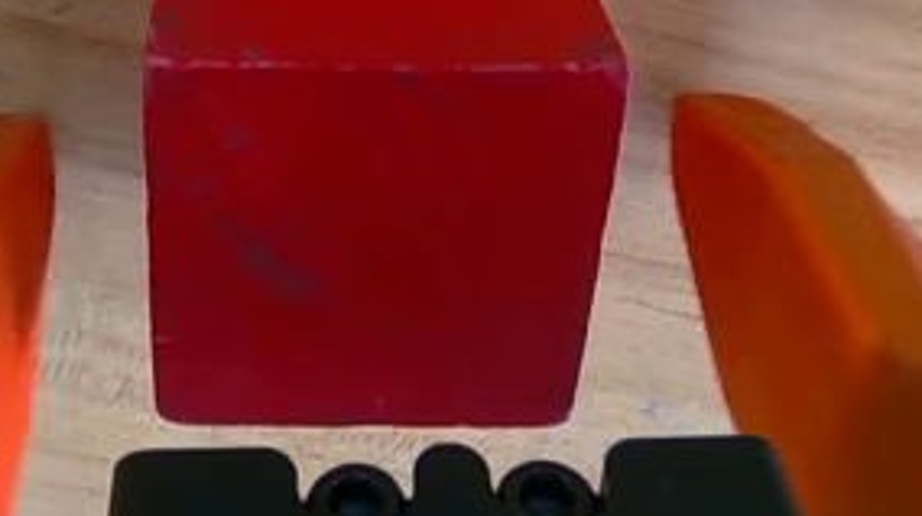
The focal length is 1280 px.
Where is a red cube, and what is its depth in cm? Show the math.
Pixel: (371, 219)
Edges: (147, 157), (618, 157)
Size in pixels = 618 - 147 = 471 px
True size ≈ 3.9 cm
Depth = focal length × true size / size in pixels = 1280 × 3.9 / 471 = 10.6 cm
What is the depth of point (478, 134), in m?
0.10
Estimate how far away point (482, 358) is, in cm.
11.6
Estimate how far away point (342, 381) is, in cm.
11.7
